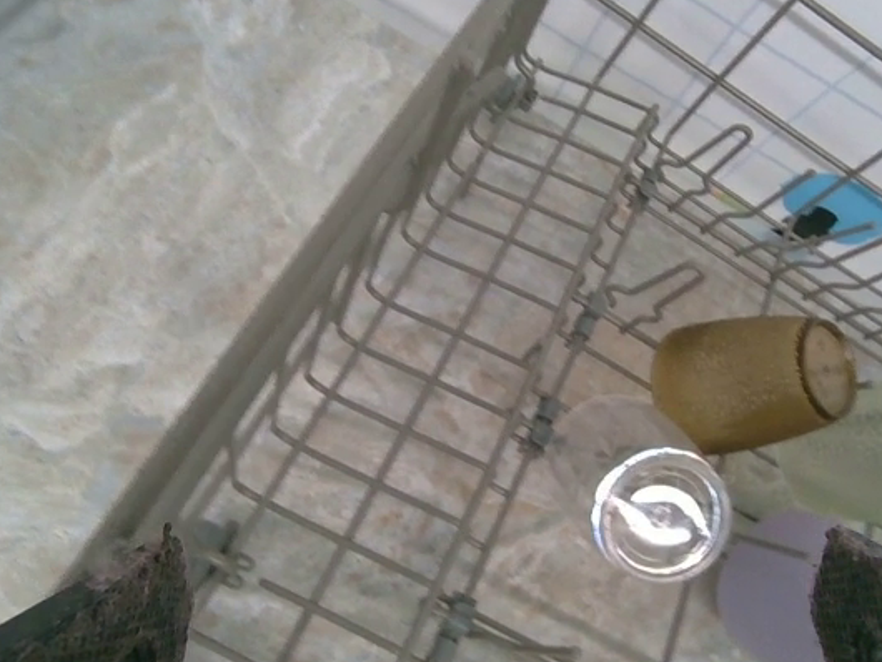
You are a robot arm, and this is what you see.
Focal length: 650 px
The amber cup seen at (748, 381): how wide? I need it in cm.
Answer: About 6.4 cm
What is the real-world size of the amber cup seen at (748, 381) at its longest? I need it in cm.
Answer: About 10.0 cm
